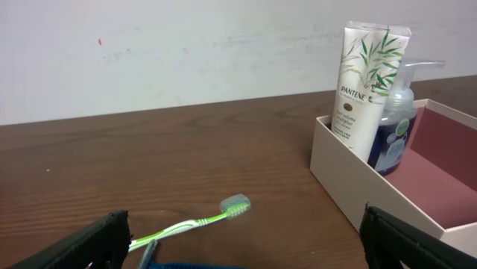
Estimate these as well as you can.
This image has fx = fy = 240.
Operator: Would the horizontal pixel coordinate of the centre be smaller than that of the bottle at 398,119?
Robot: yes
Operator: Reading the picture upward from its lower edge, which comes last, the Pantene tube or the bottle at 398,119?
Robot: the Pantene tube
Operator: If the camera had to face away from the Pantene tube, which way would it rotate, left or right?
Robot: left
